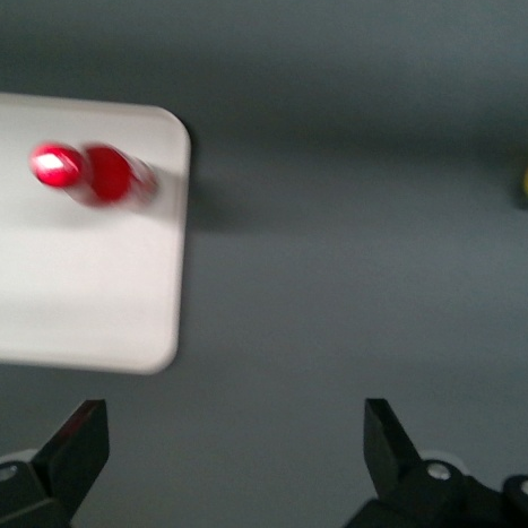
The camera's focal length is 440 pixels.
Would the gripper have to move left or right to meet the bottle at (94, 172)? Easy: left.
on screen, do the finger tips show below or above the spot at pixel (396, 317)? In the photo, the finger tips are below the spot at pixel (396, 317).
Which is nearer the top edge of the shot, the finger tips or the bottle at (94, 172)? The bottle at (94, 172) is closer to the top edge than the finger tips.
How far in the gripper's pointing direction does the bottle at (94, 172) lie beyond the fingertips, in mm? 160 mm forward.
